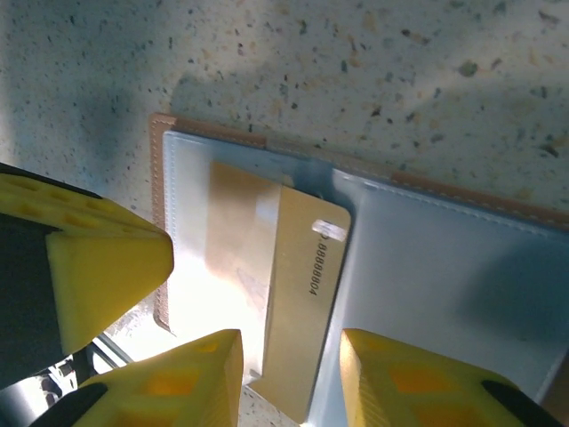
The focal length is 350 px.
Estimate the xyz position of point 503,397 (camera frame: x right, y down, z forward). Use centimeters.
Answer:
(3.6, 3.0, 5.8)

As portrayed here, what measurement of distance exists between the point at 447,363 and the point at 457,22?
0.07 meters

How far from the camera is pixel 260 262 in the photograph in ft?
0.39

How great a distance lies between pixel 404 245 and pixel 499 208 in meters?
0.02

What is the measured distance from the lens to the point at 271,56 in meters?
0.11

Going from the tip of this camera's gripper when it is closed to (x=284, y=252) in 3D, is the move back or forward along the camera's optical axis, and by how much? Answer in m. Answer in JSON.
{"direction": "forward", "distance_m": 0.019}

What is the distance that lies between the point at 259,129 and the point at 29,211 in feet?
0.23

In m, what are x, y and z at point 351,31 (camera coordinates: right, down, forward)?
(0.017, -0.048, 0.090)

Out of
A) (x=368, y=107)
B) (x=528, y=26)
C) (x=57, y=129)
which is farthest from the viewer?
(x=57, y=129)

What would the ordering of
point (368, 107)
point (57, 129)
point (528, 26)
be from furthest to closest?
1. point (57, 129)
2. point (368, 107)
3. point (528, 26)

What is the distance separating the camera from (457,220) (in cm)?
7.9

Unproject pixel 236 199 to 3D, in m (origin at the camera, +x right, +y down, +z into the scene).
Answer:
(-0.017, -0.006, 0.121)

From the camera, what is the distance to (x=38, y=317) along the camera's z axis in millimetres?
89

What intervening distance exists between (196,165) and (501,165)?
0.319 feet

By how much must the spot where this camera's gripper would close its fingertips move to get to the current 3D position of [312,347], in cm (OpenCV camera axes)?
(0.7, 0.9, 2.2)

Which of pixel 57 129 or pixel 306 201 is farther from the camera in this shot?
pixel 57 129

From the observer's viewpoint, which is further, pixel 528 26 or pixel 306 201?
pixel 306 201

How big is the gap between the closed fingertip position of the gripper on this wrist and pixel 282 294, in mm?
26

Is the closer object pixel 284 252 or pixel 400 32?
pixel 400 32

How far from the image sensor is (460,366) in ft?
0.22

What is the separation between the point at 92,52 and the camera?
0.16 m

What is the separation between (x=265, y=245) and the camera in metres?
0.12

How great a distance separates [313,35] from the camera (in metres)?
0.10

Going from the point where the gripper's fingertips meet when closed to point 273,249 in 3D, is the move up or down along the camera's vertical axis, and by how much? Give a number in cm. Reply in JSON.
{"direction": "up", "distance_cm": 2.4}

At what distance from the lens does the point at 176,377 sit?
0.231 feet

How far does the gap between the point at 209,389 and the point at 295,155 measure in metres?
0.07

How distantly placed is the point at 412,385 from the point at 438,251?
31mm
